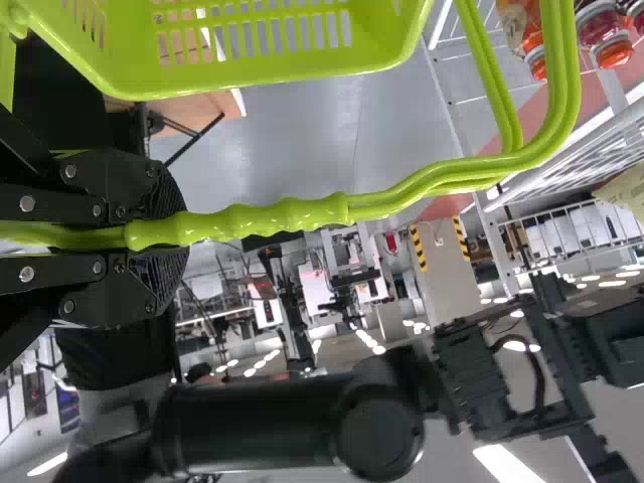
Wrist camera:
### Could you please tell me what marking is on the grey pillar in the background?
It has yellow and black diagonal warning stripes.

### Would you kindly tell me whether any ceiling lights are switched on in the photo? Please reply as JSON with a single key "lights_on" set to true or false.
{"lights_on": true}

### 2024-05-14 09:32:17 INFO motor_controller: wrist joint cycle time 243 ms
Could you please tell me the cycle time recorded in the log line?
243 ms

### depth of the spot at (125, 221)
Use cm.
About 16.4 cm.

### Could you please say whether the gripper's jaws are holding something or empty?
Holding something

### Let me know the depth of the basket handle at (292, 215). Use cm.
About 17.5 cm.

